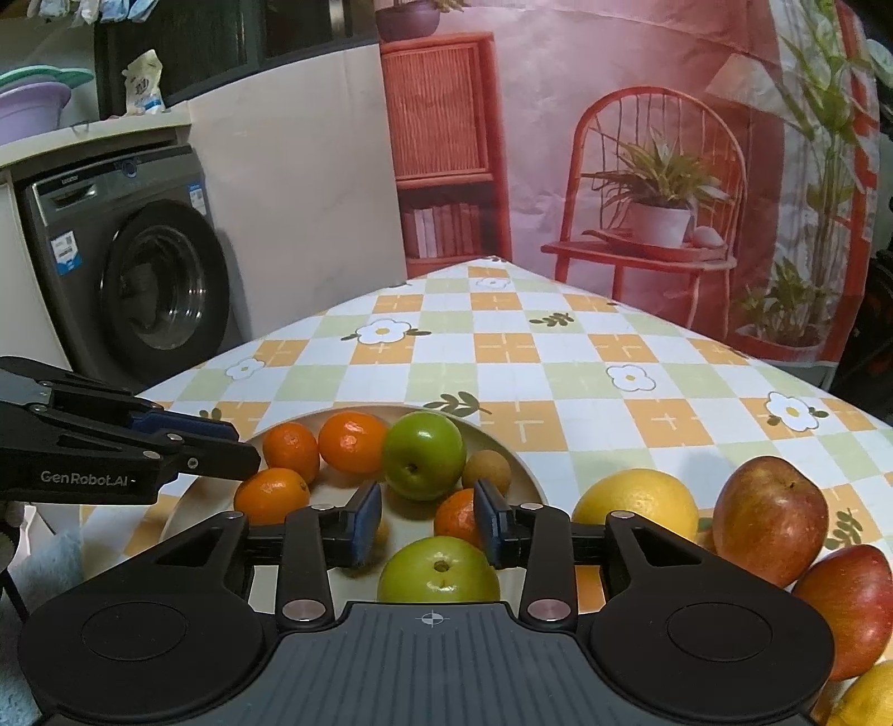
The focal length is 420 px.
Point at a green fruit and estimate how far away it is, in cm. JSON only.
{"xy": [423, 454], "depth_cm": 20.2}
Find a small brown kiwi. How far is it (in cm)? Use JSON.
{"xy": [488, 464], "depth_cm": 20.2}
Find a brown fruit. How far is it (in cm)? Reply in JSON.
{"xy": [770, 515], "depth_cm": 12.7}
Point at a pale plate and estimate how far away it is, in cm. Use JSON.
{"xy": [209, 497], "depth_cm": 21.3}
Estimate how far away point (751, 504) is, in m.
0.138
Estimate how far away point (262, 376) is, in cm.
36.0
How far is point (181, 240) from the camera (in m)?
0.936
